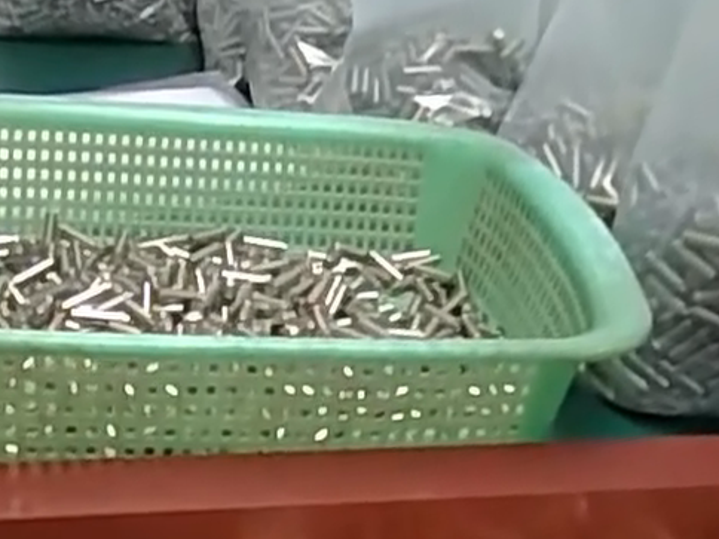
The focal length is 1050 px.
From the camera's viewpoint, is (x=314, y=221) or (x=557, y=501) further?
(x=314, y=221)

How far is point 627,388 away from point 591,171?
4.21 inches

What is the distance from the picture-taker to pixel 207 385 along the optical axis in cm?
33.1

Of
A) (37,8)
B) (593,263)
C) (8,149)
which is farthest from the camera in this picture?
(37,8)

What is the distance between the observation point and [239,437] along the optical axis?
34.4 centimetres

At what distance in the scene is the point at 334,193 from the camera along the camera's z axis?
0.52 metres

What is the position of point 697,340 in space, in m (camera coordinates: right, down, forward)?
(0.129, 0.027, 0.409)

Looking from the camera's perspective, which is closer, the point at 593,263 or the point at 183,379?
the point at 183,379

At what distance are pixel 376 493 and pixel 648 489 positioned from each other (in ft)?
0.29

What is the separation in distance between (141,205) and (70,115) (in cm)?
5.4

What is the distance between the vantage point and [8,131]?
0.48 m

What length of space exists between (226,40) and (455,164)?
1.114 ft

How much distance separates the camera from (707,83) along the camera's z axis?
0.42 metres

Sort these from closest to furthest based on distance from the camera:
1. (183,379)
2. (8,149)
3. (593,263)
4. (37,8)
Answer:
1. (183,379)
2. (593,263)
3. (8,149)
4. (37,8)

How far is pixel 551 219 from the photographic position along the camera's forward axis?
0.44 metres

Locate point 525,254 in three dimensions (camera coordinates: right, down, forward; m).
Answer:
(0.071, -0.007, 0.452)

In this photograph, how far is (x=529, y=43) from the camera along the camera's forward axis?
0.56 m

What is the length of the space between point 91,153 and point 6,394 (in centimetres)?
19.3

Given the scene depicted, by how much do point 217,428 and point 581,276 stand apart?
0.15 meters

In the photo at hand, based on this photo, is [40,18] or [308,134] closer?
[308,134]

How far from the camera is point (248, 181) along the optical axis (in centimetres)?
51.2

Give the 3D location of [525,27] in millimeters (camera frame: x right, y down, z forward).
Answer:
(87, -128, 551)

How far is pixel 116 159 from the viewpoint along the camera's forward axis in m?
0.50
